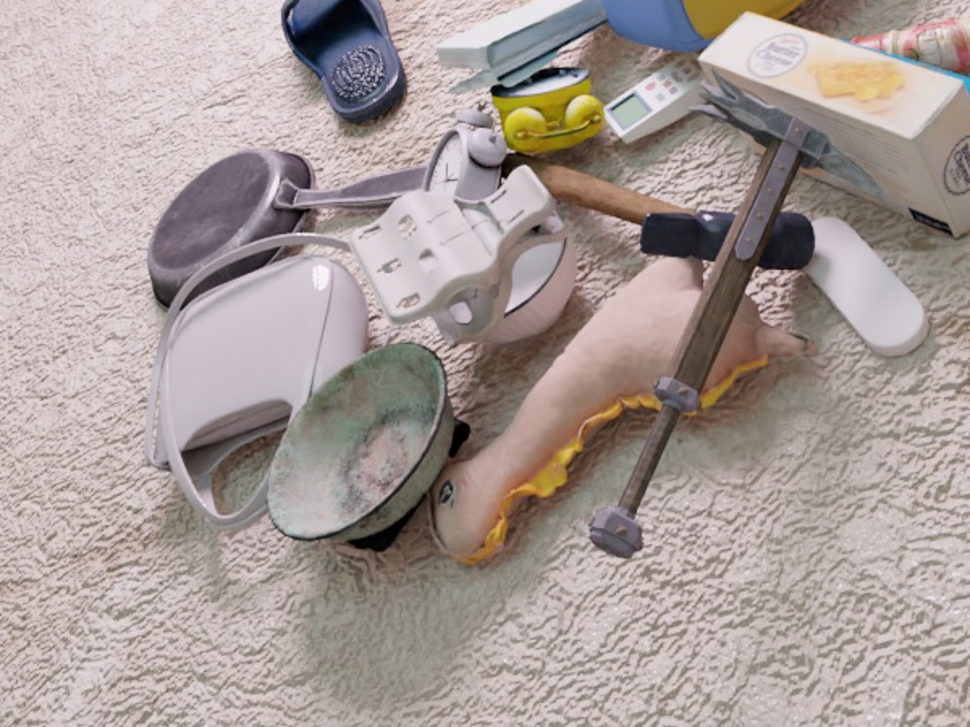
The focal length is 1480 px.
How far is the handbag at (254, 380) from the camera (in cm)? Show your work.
Endpoints: (343, 241), (185, 497)
Real size ≈ 23.0 cm
Size in the image = √((343 - 185)² + (497 - 241)²) = 301 px
Distance from the camera = focal length × real size / size in the image = 1480 × 23.0 / 301 = 113.1 cm
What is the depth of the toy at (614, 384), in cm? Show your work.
Endpoints: (432, 522), (758, 310)
Real size ≈ 25.6 cm
Size in the image = √((758 - 432)² + (522 - 310)²) = 389 px
Distance from the camera = focal length × real size / size in the image = 1480 × 25.6 / 389 = 97.4 cm
